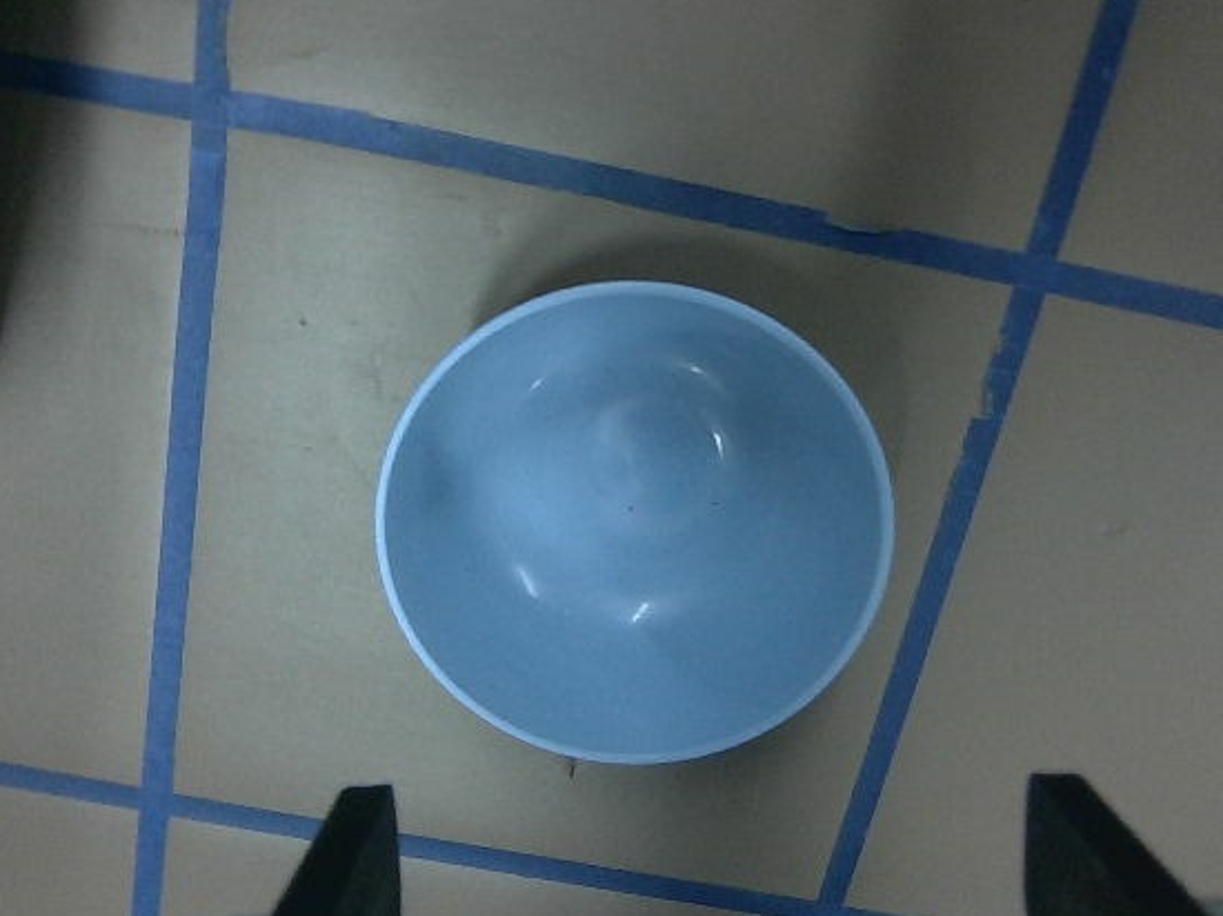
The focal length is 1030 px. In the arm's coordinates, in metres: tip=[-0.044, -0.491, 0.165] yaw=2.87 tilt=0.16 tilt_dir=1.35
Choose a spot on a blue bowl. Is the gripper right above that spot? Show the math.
Blue bowl: pixel (634, 508)
Going straight down, the gripper lands at: (662, 479)
Gap right in the image ≈ -0.009 m
Gap up in the image ≈ -0.010 m
Image right, in the arm's axes = (cos(yaw), sin(yaw)) = (cos(2.87), sin(2.87)) = (-0.963, 0.268)
Image up, in the arm's axes = (-sin(yaw), cos(yaw)) = (-0.268, -0.963)
Move = gap right × image right + gap up × image up = -0.009 × (-0.963, 0.268) + (-0.010) × (-0.268, -0.963) = (0.011, 0.007) m
Target = tip + move = (-0.044, -0.491) + (0.011, 0.007) = (-0.033, -0.484) m
Distance to move = √(0.011² + 0.007²) = 0.013 m
Lined up (within 0.02 m)? 0.013 < 0.02, so yes
